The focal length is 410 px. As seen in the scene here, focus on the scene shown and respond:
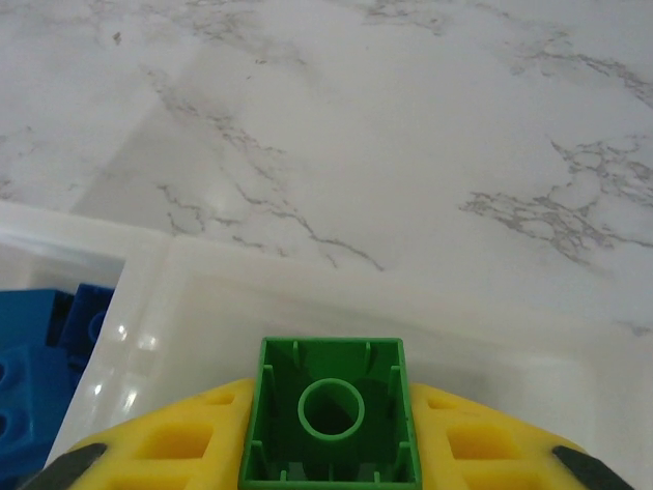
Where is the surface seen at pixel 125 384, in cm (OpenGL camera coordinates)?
(-5.1, -3.5, -10.2)

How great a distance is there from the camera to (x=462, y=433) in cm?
6.9

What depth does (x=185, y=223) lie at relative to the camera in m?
0.204

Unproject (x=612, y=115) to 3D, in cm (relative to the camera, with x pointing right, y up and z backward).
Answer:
(14.2, 6.4, -20.0)

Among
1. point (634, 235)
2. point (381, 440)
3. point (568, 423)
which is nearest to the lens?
point (381, 440)

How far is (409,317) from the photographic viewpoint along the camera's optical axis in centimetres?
17.6

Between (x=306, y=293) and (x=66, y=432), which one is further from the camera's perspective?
(x=306, y=293)

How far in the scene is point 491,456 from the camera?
7.1cm

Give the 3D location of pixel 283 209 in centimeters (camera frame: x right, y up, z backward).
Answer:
(-2.1, 1.7, -20.1)

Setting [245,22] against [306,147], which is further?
[245,22]

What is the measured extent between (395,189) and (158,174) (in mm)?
124

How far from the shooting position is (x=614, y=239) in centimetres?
18.0

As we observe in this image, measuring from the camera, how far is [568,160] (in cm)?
19.5

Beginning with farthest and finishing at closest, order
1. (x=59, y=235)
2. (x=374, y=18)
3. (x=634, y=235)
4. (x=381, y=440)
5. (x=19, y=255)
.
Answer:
(x=374, y=18) → (x=19, y=255) → (x=634, y=235) → (x=59, y=235) → (x=381, y=440)

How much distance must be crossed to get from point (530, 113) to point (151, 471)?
0.219m

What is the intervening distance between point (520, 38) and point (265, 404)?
231 millimetres

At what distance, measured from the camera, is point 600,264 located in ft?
0.581

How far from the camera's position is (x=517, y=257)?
182 mm

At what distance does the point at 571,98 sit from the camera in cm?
20.5

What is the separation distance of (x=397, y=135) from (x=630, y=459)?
167 mm

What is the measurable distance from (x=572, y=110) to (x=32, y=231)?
23.5 cm

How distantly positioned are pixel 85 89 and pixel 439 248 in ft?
0.724

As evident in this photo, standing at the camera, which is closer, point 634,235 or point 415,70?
point 634,235
